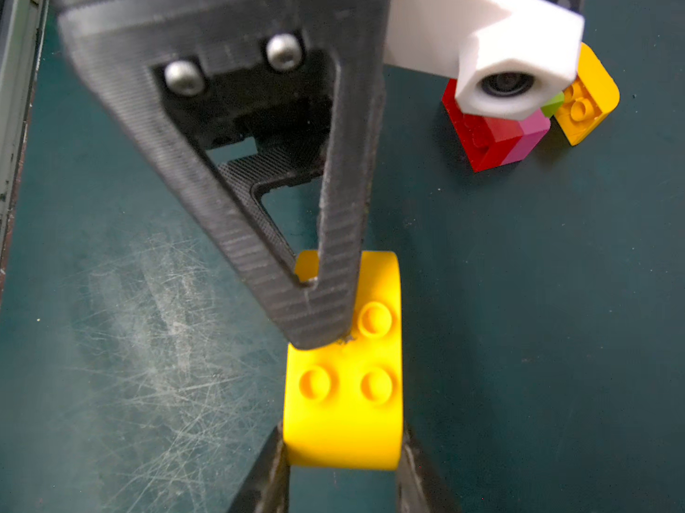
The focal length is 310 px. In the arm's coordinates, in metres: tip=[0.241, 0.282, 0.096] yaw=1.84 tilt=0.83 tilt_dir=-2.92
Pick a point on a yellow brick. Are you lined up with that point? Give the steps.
Yellow brick: pixel (344, 378)
Where the gripper would land if lowered straight down: (333, 445)
Gap right in the image ~ 0.002 m
Gap up in the image ~ 0.017 m
Image right, in the arm's axes = (cos(yaw), sin(yaw)) = (cos(1.84), sin(1.84)) = (-0.266, 0.964)
Image up, in the arm's axes = (-sin(yaw), cos(yaw)) = (-0.964, -0.266)
Move = gap right * image right + gap up * image up = 0.002 * (-0.266, 0.964) + 0.017 * (-0.964, -0.266) = (-0.017, -0.003) m
New position = tip + move = (0.241, 0.282) + (-0.017, -0.003) = (0.224, 0.279) m
Length of the move = sqrt((-0.017)**2 + (-0.003)**2) = 0.017 m
Lined up (within 0.02 m)? 0.017 < 0.02, so yes
